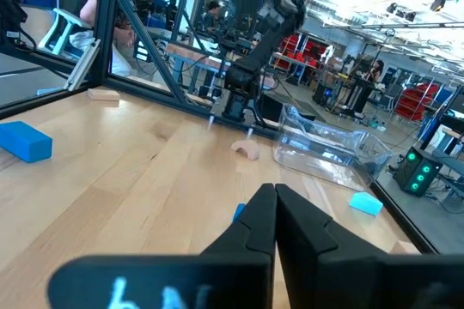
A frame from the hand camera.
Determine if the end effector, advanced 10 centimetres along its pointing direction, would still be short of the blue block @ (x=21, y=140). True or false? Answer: true
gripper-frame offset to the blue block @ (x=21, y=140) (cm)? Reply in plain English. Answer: In the end effector's own frame, reaching the blue block @ (x=21, y=140) takes a move of 30.3 centimetres to the left, 5.0 centimetres down and 23.5 centimetres forward.
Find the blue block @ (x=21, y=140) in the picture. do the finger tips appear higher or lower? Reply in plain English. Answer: The finger tips are lower in the picture.
